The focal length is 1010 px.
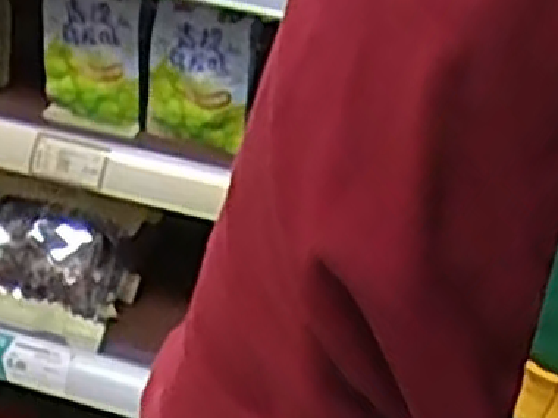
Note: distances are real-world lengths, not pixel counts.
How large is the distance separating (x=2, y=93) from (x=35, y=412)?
1.067ft

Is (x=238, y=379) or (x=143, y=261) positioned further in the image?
(x=143, y=261)

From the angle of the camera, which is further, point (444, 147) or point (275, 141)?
point (275, 141)

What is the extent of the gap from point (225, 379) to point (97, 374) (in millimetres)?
525

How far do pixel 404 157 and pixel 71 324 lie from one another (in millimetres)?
635

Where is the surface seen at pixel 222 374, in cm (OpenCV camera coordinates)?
(-2.0, 5.9, 35.6)

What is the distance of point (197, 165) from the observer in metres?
0.821

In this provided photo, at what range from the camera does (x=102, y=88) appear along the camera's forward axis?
84.2cm

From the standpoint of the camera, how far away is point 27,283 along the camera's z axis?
869 mm

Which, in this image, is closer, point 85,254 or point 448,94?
point 448,94

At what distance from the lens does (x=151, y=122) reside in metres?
0.833

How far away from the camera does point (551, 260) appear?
0.889 feet

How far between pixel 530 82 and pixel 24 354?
678mm

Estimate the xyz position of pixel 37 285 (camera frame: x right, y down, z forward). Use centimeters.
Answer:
(-21.0, 6.6, 86.9)

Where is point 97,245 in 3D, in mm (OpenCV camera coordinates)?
(-158, 32, 874)

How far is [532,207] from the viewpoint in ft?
0.863

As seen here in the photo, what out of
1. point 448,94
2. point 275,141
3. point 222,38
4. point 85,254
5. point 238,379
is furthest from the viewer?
point 85,254

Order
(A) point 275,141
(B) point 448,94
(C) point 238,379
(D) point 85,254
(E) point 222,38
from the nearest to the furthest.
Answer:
1. (B) point 448,94
2. (A) point 275,141
3. (C) point 238,379
4. (E) point 222,38
5. (D) point 85,254

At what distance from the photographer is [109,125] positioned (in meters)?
0.851

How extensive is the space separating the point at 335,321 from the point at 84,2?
0.604 meters

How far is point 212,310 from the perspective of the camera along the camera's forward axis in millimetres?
352

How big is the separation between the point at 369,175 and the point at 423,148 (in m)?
0.017

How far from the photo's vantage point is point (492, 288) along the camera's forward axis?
280 mm
